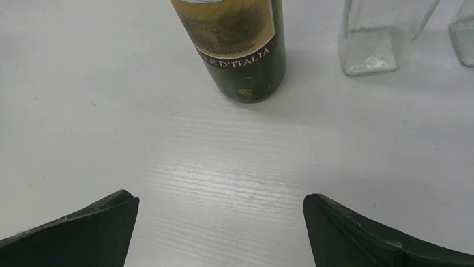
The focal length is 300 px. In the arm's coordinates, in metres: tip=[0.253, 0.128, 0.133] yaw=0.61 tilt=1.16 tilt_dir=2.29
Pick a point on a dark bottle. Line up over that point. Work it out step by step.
Dark bottle: at (233, 26)
Where the gripper would land: (256, 218)
Error right in the picture: about 0.005 m (measured parallel to the ground, though from here the point appears left of the landing spot)
Error up in the picture: about 0.110 m
Picture right, in the arm's axes = (cos(yaw), sin(yaw)) = (cos(0.61), sin(0.61)) = (0.820, 0.573)
Picture up, in the arm's axes = (-sin(yaw), cos(yaw)) = (-0.573, 0.820)
Move = error right * picture right + error up * picture up = 0.005 * (0.820, 0.573) + 0.110 * (-0.573, 0.820) = (-0.059, 0.093) m
New position = tip + move = (0.253, 0.128) + (-0.059, 0.093) = (0.194, 0.221) m
Distance to move = sqrt((-0.059)^2 + 0.093^2) = 0.110 m
Lined up to begin with (within 0.02 m)? 0.110 >= 0.02, so no
